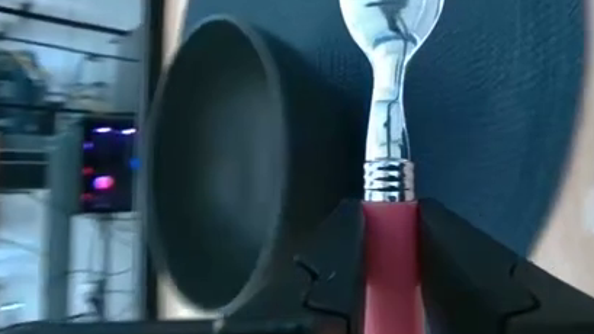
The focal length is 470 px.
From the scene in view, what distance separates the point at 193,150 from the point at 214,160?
15 millimetres

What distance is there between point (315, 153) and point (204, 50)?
0.353 feet

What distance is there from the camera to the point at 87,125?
2.567 meters

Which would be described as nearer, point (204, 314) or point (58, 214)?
point (204, 314)

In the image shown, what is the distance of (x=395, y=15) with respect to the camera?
10.5 centimetres

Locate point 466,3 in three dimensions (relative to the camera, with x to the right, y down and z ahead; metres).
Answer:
(0.077, -0.074, 0.203)

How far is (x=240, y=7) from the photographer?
0.369m

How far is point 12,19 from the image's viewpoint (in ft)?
11.708

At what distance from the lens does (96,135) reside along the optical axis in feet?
8.501

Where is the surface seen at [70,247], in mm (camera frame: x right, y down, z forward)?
(-1212, 429, 2692)

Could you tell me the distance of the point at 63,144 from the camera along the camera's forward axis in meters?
2.681

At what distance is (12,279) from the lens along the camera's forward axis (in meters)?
2.954

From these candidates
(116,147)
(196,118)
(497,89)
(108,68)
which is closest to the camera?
(497,89)

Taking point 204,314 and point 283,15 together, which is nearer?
point 204,314

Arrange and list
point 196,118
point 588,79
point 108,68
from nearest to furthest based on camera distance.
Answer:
1. point 588,79
2. point 196,118
3. point 108,68

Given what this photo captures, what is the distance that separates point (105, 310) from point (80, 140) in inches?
43.48

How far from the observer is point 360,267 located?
0.077m

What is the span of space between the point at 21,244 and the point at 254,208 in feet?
10.249

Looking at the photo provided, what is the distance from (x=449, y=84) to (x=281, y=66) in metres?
0.078

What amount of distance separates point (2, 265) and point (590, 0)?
11.028 feet

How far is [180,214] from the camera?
310 millimetres

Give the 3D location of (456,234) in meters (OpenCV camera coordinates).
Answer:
(0.029, 0.012, 0.083)

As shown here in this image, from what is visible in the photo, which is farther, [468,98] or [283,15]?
[283,15]
